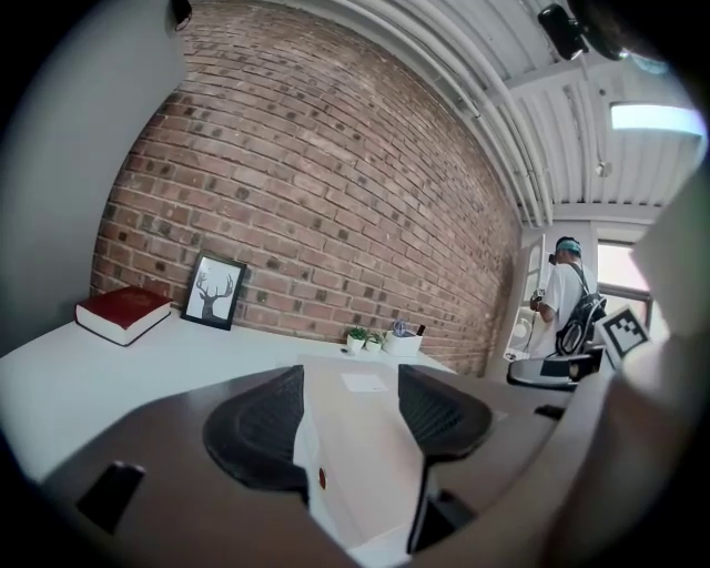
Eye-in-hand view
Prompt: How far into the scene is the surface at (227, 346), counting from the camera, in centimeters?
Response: 35.0 cm

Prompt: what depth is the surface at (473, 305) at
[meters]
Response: 1.171 m

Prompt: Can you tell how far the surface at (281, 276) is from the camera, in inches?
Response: 20.5 in

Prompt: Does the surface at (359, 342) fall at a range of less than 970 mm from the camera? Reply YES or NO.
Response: YES

